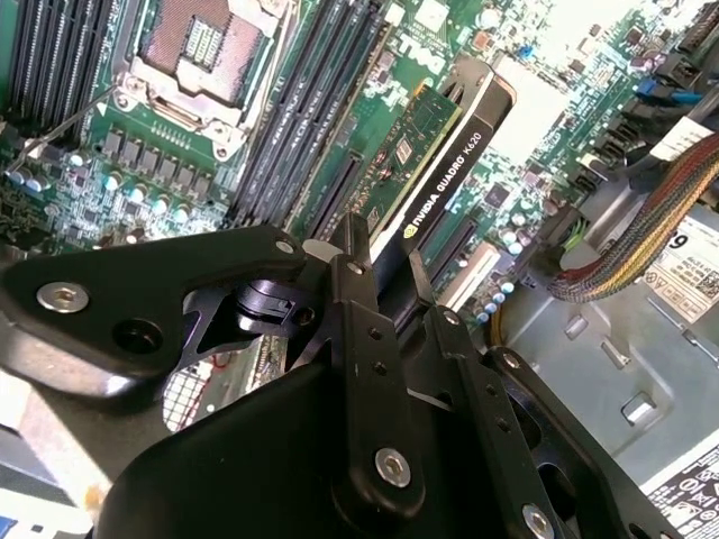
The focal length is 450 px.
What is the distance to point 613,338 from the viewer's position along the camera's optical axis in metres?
0.218

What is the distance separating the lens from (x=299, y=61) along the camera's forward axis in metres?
0.227

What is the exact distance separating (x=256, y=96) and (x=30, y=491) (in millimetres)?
200

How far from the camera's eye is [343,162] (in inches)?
9.90

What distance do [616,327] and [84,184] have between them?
0.302 m

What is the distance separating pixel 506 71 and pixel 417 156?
132 millimetres

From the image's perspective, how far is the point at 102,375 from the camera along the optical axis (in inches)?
2.39

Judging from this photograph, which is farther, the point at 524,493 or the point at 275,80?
the point at 275,80

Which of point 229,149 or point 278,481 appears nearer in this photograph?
point 278,481

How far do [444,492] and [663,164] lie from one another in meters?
0.211

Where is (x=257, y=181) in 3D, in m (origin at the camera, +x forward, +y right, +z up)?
(0.259, -0.058, 0.051)

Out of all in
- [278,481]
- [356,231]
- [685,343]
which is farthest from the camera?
[685,343]

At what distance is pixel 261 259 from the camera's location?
3.92 inches

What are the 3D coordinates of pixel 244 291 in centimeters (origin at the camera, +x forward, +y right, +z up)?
(10.2, -2.6, -0.5)

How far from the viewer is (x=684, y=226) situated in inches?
8.34

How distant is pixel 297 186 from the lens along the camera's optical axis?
261mm

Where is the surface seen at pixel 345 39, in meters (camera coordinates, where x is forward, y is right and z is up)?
(0.223, -0.006, 0.116)

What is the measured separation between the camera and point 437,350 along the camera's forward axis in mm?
110

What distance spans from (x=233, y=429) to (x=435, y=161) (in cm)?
9.3

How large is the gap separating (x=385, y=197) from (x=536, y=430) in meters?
0.077

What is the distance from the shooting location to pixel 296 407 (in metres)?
0.074

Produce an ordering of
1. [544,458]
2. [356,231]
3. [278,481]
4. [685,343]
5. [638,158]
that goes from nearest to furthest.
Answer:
[278,481], [544,458], [356,231], [685,343], [638,158]

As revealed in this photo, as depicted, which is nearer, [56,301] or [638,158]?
[56,301]
